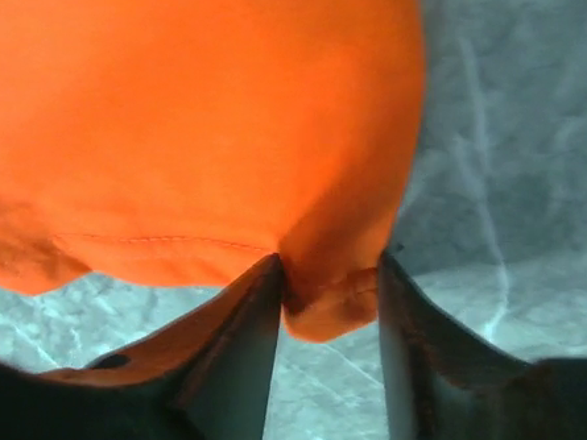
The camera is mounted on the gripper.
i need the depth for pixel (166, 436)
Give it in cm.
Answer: 6.3 centimetres.
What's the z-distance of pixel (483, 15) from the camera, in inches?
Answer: 3.7 inches.
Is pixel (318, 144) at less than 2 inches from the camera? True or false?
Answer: False.
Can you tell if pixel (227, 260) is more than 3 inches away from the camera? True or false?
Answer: True.
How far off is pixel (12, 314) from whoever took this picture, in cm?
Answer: 25.1 centimetres.
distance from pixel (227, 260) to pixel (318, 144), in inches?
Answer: 2.3 inches.
